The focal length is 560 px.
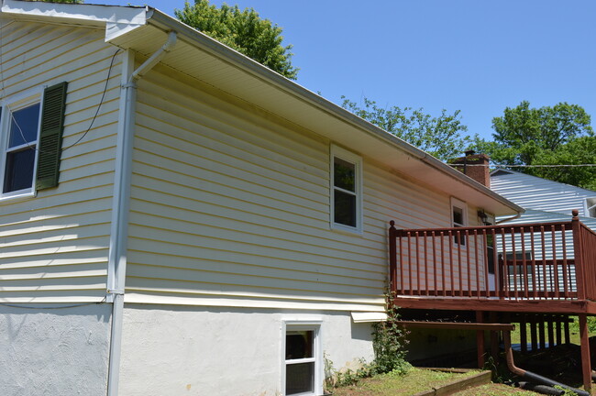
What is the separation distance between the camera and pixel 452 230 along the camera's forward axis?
985 centimetres

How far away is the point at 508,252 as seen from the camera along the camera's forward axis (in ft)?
81.1

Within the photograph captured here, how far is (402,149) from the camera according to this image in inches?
389

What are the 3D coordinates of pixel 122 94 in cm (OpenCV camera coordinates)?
(-190, -111, 606)

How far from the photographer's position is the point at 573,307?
27.6ft

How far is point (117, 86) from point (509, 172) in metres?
25.2

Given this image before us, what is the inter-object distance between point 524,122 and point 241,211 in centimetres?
5063

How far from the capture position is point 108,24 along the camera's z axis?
19.2 ft

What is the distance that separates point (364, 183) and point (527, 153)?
143ft

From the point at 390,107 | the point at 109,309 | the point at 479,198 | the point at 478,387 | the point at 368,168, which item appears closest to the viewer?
the point at 109,309

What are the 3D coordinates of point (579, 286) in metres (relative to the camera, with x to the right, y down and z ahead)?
(4.24, 1.33, 8.47)

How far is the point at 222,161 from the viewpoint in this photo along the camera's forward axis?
7.17m

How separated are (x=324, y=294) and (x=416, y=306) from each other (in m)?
2.13

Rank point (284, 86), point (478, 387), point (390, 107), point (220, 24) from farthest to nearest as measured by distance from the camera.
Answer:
point (390, 107)
point (220, 24)
point (478, 387)
point (284, 86)

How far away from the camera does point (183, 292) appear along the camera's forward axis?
6375 millimetres

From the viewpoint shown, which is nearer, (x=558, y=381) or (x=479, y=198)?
(x=558, y=381)

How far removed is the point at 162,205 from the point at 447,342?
27.2ft

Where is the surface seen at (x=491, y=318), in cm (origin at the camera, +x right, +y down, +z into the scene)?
(335, 208, 970)

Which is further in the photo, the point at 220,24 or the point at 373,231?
the point at 220,24

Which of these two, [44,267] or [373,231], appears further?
[373,231]

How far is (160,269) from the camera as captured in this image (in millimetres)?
6152

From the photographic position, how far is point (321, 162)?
29.9 feet

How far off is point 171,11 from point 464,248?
27.3m
